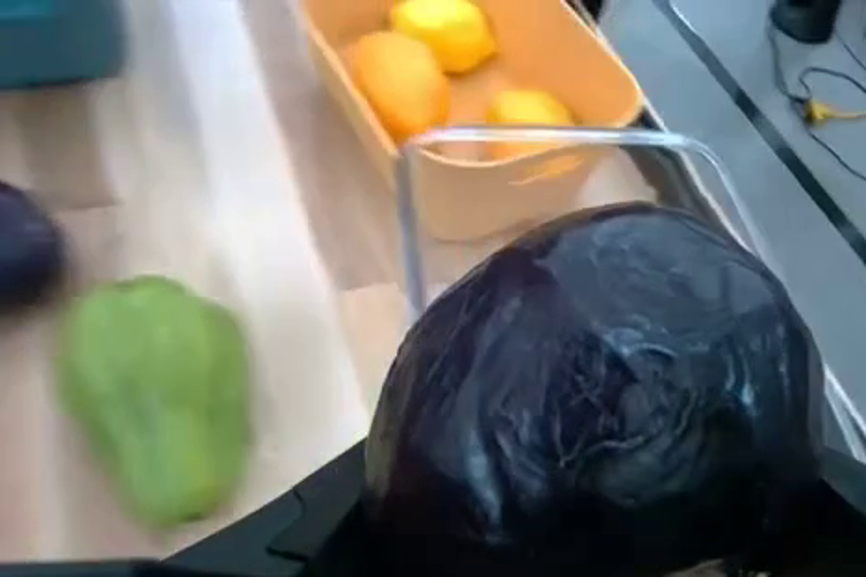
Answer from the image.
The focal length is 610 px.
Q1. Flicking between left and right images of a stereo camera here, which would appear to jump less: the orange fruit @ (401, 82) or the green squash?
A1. the orange fruit

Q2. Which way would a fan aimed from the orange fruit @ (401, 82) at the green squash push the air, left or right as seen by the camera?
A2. left

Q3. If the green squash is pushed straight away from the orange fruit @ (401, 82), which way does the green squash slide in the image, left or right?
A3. left

